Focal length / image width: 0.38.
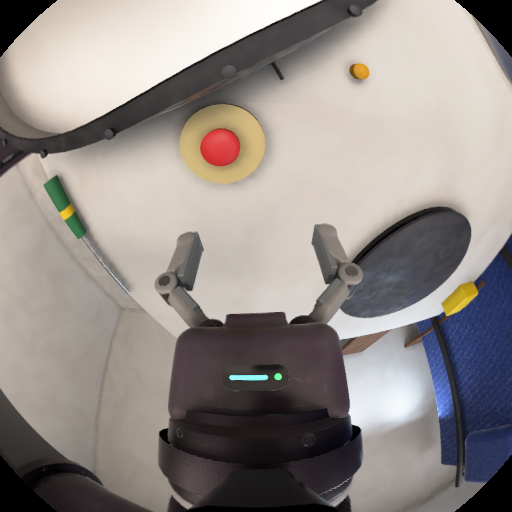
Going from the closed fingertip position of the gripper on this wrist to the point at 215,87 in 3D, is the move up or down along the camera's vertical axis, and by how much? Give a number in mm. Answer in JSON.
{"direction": "up", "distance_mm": 201}

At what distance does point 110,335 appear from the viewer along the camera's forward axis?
78.69 inches

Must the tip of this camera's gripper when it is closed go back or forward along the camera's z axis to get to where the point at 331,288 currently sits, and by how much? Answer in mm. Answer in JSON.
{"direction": "back", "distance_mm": 38}

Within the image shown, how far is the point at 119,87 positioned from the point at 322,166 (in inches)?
14.84

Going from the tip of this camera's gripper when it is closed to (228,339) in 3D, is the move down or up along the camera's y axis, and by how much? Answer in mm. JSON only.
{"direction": "down", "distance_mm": 38}

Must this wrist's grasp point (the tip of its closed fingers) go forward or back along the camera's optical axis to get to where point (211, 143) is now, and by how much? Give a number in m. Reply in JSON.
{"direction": "forward", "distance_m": 0.123}

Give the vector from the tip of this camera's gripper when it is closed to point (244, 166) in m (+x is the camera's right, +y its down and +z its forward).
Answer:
(-0.019, -0.133, 0.175)

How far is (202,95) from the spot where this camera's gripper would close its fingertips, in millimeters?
237

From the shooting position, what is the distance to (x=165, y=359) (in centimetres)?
188.6

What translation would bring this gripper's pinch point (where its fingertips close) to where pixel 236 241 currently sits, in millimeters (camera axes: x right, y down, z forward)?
(-45, -21, 326)

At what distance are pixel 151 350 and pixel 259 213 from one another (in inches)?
93.49

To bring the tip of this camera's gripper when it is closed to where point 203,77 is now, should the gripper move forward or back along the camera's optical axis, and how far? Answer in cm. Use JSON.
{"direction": "forward", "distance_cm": 2.0}

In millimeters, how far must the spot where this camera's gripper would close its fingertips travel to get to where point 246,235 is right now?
315

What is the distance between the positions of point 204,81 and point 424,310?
1438 mm

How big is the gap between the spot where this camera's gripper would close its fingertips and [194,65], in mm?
194

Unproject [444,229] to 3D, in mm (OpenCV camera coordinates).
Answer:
(514, -72, 352)

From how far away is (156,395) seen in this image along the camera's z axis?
1.58m

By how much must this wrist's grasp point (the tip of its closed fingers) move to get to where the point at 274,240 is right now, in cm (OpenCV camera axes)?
(4.2, -2.3, 32.5)

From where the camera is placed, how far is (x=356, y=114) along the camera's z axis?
0.761 ft

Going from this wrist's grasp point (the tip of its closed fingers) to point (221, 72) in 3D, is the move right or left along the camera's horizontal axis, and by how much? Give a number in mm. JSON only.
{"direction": "left", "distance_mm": 35}
